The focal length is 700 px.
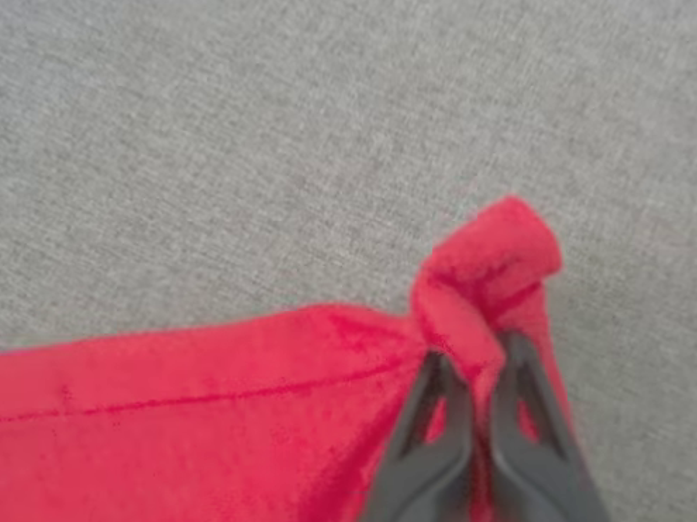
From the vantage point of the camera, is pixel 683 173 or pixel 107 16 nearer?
pixel 683 173

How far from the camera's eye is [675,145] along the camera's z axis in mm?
188

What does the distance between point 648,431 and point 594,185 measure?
0.070 metres

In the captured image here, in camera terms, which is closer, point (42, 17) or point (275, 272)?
point (275, 272)

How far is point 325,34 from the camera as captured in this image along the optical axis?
8.41 inches

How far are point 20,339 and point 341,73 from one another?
0.114 meters

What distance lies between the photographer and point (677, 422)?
0.163m

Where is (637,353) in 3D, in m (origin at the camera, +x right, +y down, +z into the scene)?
(0.075, 0.024, 0.170)

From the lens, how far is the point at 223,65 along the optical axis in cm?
21.4

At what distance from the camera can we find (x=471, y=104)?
20.0 centimetres

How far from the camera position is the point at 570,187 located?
18.8cm

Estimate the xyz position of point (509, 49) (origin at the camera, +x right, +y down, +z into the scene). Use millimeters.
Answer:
(48, -63, 205)

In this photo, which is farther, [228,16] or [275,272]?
[228,16]

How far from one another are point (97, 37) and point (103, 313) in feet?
0.278

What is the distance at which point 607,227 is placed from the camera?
0.182m

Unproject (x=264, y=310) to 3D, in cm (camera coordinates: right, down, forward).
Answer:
(-2.2, 1.3, 18.9)

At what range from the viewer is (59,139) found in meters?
0.214

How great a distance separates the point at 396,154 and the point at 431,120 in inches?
0.58

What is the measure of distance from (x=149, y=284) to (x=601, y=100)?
137 mm

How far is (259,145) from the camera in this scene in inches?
8.04
